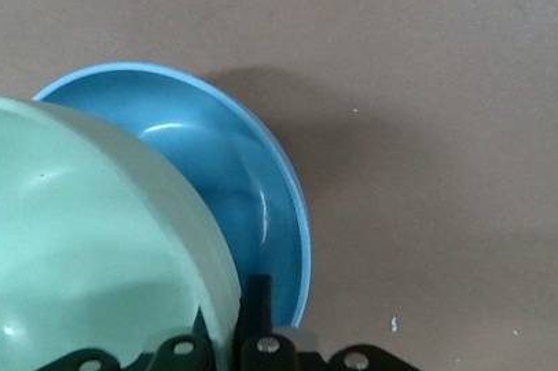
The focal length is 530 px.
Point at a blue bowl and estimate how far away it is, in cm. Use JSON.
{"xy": [223, 172], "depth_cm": 22.1}
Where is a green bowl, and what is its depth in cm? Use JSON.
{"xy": [11, 246], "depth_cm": 18.6}
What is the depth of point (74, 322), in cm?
18.7
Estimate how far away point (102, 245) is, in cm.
18.4
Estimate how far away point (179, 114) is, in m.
0.22
